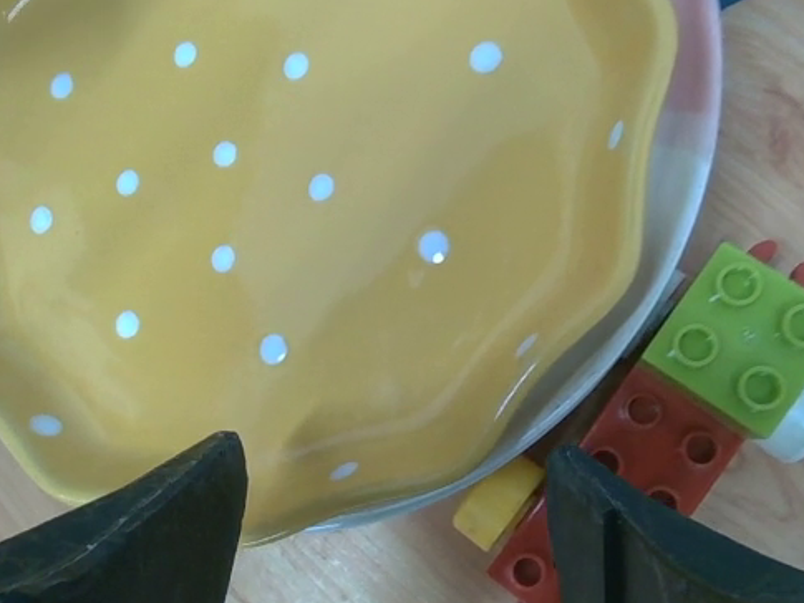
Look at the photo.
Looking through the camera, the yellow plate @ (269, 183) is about 17.4 cm away.
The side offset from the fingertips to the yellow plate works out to 3.1 cm left.
